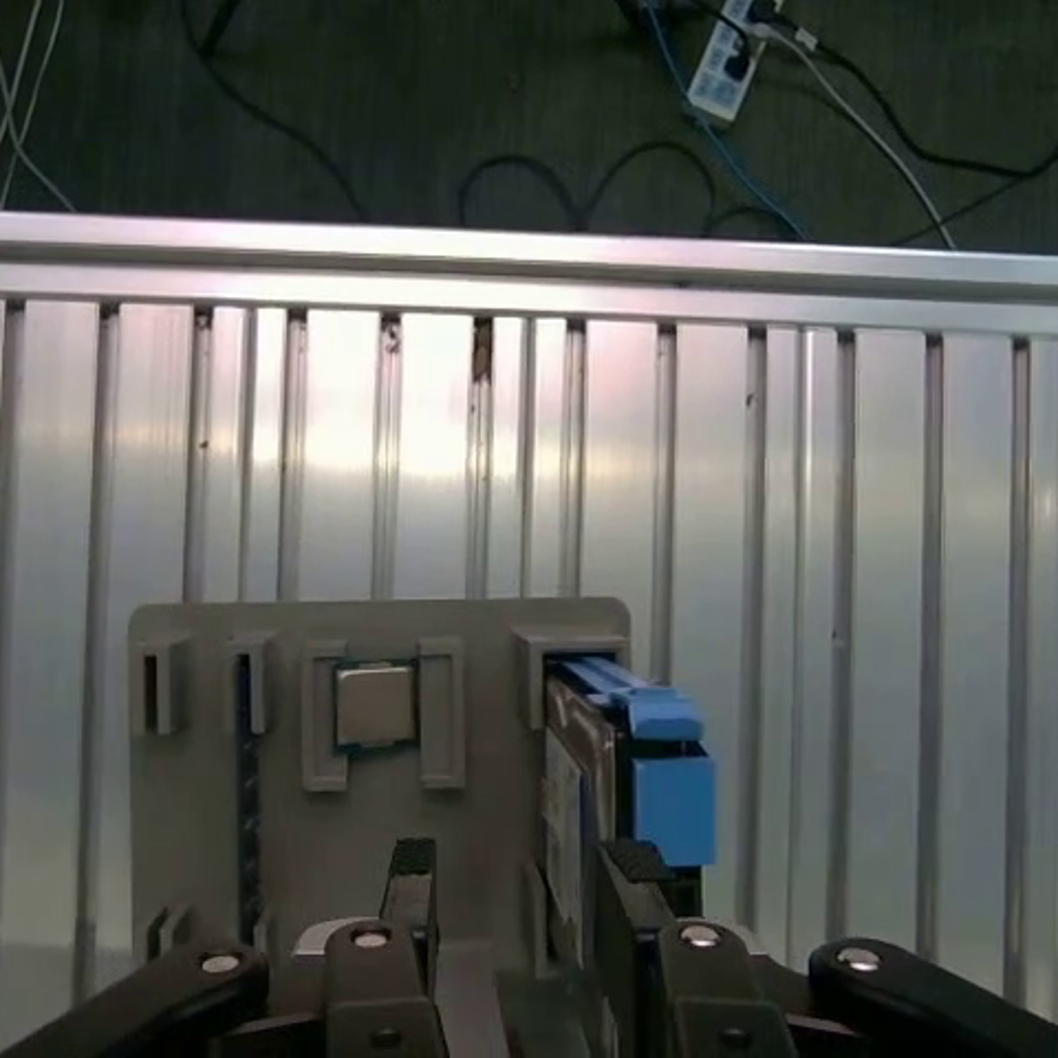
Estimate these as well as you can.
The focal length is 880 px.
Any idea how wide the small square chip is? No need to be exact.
3 cm
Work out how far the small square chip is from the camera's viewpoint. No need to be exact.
35 cm
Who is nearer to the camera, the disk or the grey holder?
the disk
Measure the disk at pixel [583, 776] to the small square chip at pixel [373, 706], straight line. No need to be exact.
12 cm
